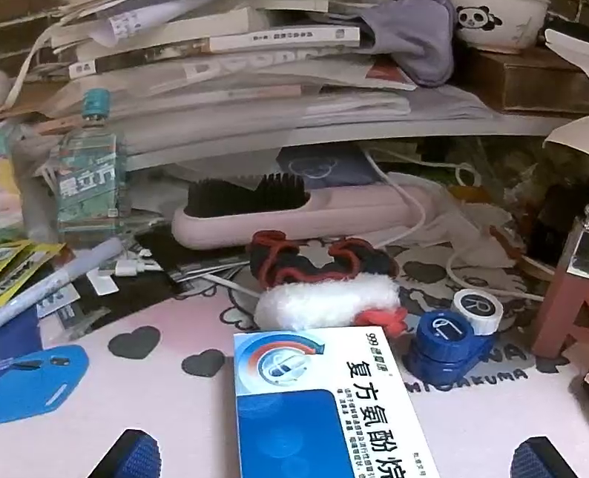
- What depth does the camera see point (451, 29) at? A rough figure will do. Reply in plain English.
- It's about 38 centimetres away.
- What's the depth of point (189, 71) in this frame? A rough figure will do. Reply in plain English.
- Point (189, 71) sits about 33 centimetres away.
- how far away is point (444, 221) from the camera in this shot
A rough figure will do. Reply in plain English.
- About 34 centimetres from the camera.
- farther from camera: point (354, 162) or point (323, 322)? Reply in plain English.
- Point (354, 162) sits farther back.
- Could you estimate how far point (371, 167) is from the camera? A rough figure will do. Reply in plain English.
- The depth is 36 centimetres.
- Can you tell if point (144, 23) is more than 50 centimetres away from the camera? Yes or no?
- No.
